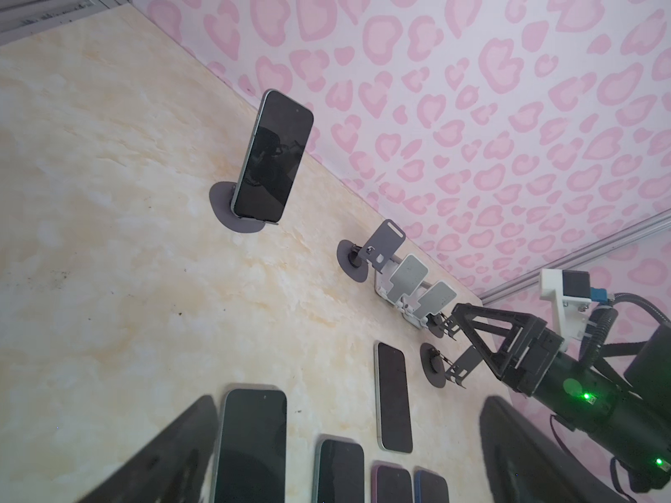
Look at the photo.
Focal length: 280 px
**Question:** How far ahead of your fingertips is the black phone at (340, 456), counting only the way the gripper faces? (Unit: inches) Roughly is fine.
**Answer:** 5 inches

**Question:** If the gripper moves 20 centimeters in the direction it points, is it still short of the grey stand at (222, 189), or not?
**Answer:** Yes

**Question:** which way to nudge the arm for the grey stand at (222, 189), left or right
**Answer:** Left

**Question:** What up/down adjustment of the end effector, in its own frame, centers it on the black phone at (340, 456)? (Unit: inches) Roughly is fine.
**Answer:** Down: 11 inches

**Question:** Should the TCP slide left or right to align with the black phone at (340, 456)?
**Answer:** Left

